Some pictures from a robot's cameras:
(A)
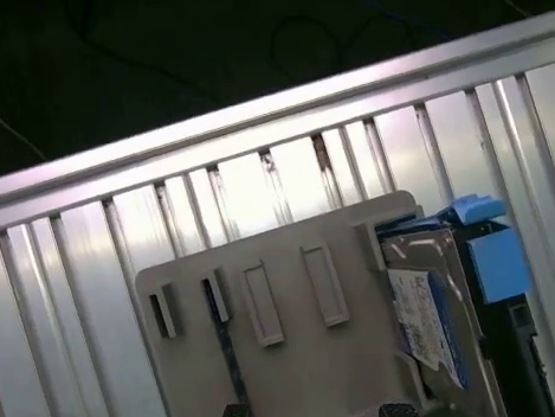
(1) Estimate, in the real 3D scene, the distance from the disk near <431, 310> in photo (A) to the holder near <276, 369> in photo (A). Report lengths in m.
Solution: Around 0.133 meters.
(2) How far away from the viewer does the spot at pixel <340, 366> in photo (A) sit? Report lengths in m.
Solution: Around 0.321 meters.
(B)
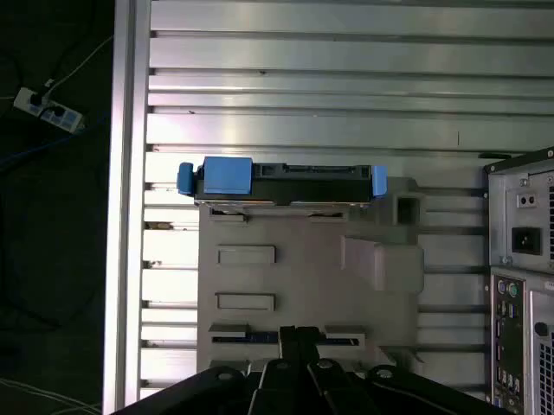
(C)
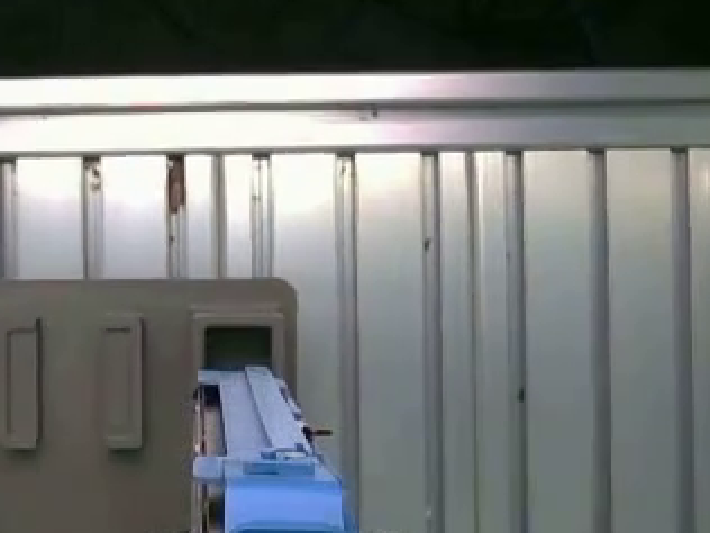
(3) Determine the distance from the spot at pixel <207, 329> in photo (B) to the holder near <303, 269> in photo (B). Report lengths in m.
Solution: Around 0.111 meters.
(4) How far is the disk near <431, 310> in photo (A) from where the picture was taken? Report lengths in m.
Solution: Around 0.233 meters.
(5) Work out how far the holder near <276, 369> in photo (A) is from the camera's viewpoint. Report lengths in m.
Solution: Around 0.322 meters.
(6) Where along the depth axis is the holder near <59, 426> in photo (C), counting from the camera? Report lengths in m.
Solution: Around 0.393 meters.
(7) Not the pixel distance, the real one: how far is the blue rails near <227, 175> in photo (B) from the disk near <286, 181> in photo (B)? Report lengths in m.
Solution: Around 0.033 meters.
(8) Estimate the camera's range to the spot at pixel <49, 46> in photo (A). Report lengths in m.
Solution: Around 1.216 meters.
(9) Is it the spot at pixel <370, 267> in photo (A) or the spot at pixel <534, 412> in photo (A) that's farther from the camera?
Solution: The spot at pixel <370, 267> in photo (A).
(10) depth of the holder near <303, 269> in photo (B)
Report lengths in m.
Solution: Around 0.335 meters.
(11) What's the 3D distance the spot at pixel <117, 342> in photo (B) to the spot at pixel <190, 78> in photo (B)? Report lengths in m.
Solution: Around 0.278 meters.
